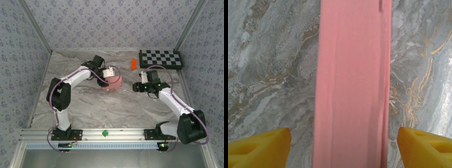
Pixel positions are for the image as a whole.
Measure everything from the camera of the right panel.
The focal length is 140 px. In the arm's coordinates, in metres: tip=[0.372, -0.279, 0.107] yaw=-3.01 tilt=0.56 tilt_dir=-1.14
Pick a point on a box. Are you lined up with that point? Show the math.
Box: at (352, 87)
Spot straight below the gripper: (343, 135)
Gap right in the image ≈ 0.008 m
Gap up in the image ≈ 0.031 m
Image right, in the arm's axes = (cos(yaw), sin(yaw)) = (cos(-3.01), sin(-3.01)) = (-0.991, -0.131)
Image up, in the arm's axes = (-sin(yaw), cos(yaw)) = (0.131, -0.991)
Move = gap right * image right + gap up * image up = 0.008 * (-0.991, -0.131) + 0.031 * (0.131, -0.991) = (-0.004, -0.032) m
New position = tip + move = (0.372, -0.279) + (-0.004, -0.032) = (0.368, -0.311) m
Distance to move = sqrt((-0.004)^2 + (-0.032)^2) = 0.032 m
Lined up (within 0.02 m)? 0.032 >= 0.02, so no
